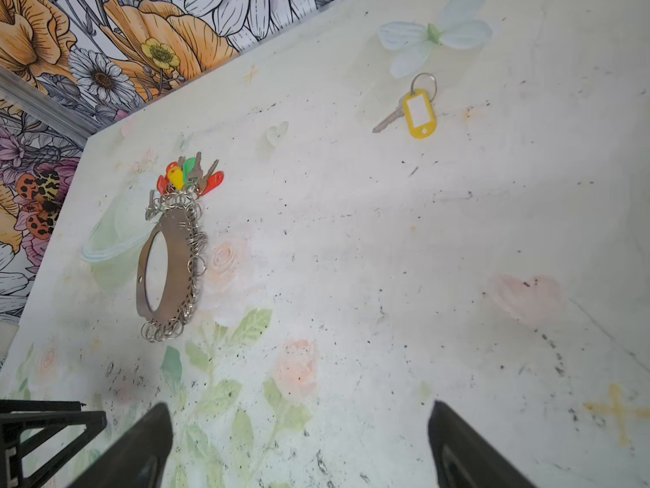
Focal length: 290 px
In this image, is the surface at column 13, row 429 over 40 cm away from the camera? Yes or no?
No.

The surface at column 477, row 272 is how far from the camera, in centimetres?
~21.6 cm.

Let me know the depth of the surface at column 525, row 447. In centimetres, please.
~17.5 cm.

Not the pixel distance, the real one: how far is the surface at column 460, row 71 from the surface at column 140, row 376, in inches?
~17.9 in.

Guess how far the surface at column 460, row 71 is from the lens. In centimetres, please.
~27.9 cm.

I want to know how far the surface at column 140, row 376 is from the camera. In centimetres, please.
~32.4 cm.

